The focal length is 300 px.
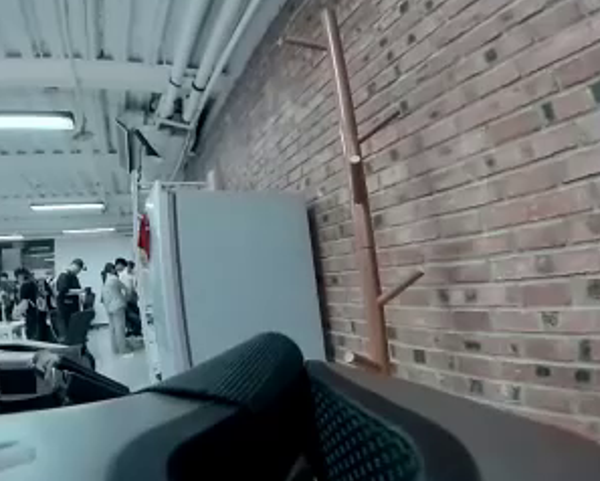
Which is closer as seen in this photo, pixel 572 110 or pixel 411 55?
pixel 572 110

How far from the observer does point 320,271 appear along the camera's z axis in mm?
1215

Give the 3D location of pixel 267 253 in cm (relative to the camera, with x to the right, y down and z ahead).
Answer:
(-11.0, 4.5, 102.9)

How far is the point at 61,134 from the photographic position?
2886mm

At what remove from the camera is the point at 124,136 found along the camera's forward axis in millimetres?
2991

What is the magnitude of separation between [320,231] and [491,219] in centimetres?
68.8

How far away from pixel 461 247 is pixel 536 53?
45.7 cm

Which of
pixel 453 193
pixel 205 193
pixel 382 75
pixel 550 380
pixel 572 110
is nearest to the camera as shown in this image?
pixel 572 110

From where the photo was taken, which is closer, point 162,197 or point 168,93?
point 162,197

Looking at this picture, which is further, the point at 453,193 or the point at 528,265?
the point at 453,193

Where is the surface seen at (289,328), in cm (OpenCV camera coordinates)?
(-3.6, 30.7, 103.8)

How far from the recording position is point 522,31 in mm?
454

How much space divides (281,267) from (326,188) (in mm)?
341

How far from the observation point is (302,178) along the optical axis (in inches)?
50.14

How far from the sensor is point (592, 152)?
392mm

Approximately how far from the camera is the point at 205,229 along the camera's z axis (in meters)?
0.929

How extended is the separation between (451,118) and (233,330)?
86.4 cm

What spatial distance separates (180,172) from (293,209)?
305.4cm

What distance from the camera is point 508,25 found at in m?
0.475

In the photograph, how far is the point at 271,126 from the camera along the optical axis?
4.908 feet

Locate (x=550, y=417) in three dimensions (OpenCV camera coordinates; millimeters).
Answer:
(523, 385, 481)

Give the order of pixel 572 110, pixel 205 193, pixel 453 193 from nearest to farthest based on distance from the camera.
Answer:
pixel 572 110 → pixel 453 193 → pixel 205 193

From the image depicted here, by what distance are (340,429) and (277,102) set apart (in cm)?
153.5
